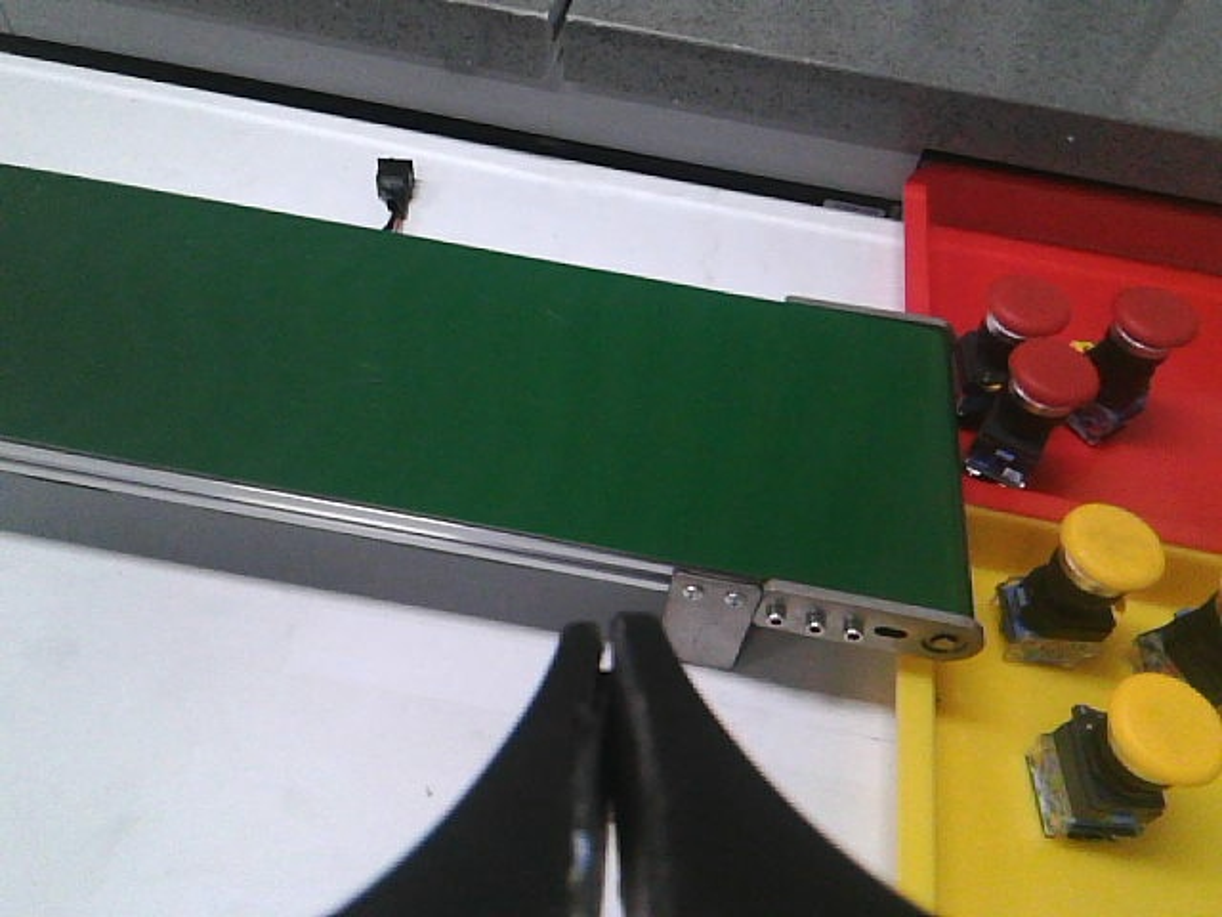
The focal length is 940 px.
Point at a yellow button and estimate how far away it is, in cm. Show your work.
Pixel: (1165, 730)
Opposite edges: (1164, 675), (1164, 784)
Size in pixels = 784 − 675 = 109 px
True size ≈ 3.6 cm
Distance = focal length × true size / size in pixels = 940 × 3.6 / 109 = 31.0 cm
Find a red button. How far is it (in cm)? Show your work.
Pixel: (1156, 316)
Opposite edges: (1116, 319), (1198, 319)
Size in pixels = 1198 − 1116 = 82 px
True size ≈ 3.6 cm
Distance = focal length × true size / size in pixels = 940 × 3.6 / 82 = 41.3 cm
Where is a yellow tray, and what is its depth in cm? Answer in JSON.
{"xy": [978, 858], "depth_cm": 35.3}
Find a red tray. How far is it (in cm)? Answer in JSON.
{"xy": [978, 224], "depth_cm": 57.4}
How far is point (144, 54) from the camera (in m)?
0.61
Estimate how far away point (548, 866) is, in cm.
6.6
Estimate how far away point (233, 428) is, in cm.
36.4
